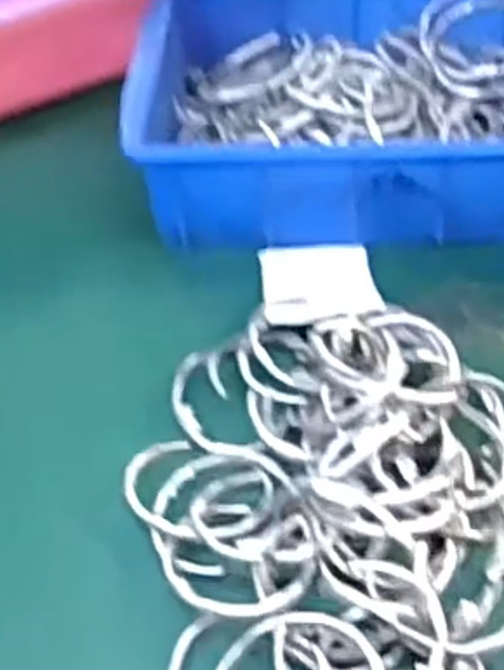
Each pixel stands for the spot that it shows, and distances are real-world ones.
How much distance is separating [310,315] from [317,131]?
0.362ft

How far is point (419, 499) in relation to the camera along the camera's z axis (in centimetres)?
39.8

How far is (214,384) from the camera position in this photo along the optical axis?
47.5 cm

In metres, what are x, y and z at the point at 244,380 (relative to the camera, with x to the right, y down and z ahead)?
(-0.004, 0.022, 0.473)

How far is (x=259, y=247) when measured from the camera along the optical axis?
1.778 feet

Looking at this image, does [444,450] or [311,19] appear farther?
[311,19]

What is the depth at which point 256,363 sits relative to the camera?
475 millimetres

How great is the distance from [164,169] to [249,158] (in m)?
0.045

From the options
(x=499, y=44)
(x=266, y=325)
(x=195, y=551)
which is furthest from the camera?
(x=499, y=44)

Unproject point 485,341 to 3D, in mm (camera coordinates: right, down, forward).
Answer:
(117, 3, 491)

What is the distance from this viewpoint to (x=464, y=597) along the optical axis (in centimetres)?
39.8

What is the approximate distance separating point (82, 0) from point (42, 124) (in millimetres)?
85

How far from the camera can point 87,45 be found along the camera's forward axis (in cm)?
61.2

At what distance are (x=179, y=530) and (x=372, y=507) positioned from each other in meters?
0.092

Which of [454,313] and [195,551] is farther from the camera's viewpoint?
[454,313]

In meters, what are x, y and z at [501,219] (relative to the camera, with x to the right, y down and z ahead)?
(0.133, -0.061, 0.528)

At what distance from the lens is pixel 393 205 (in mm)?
523

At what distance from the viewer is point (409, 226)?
531mm

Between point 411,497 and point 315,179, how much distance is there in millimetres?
192

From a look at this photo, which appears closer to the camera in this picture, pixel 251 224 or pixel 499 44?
pixel 251 224

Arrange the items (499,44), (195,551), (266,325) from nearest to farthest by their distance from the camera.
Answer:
(195,551)
(266,325)
(499,44)

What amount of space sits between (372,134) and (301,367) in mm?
133

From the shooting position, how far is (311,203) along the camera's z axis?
1.733ft
